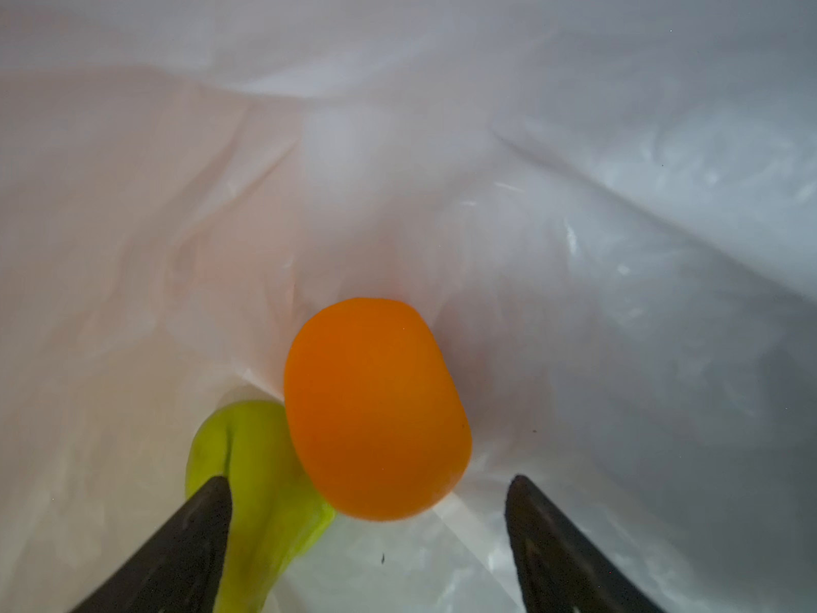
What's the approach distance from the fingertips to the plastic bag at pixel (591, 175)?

8.7 centimetres

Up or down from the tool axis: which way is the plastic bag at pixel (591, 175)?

Up

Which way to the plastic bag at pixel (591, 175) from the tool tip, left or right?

Right

